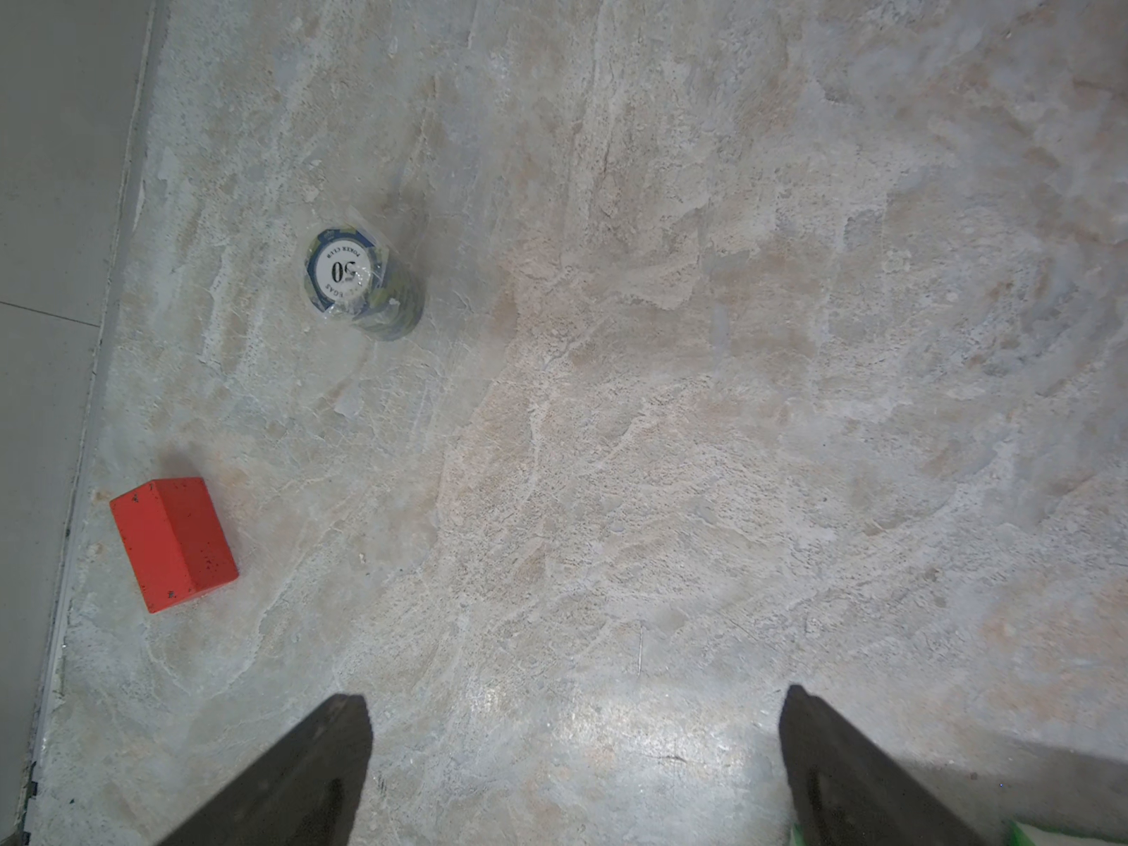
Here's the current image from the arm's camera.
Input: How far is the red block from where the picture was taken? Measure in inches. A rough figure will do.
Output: about 9 inches
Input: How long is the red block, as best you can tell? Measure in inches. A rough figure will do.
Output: about 2 inches
